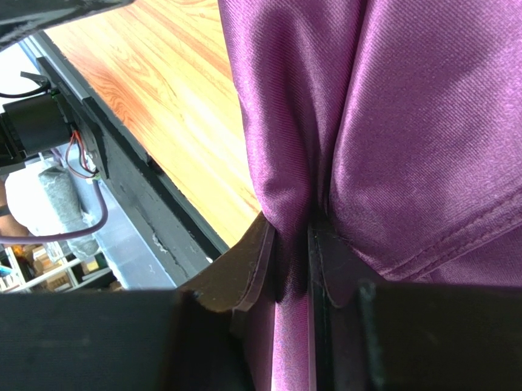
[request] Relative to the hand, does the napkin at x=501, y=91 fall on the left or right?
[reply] right
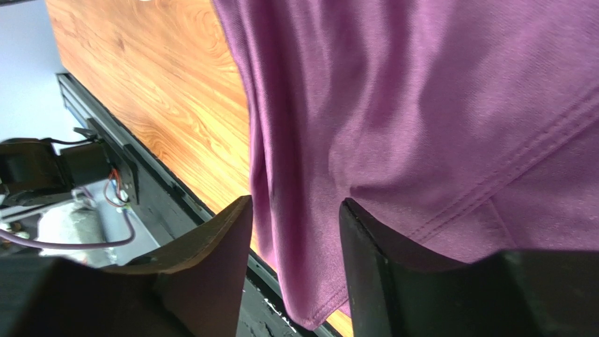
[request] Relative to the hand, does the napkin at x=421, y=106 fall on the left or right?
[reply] right
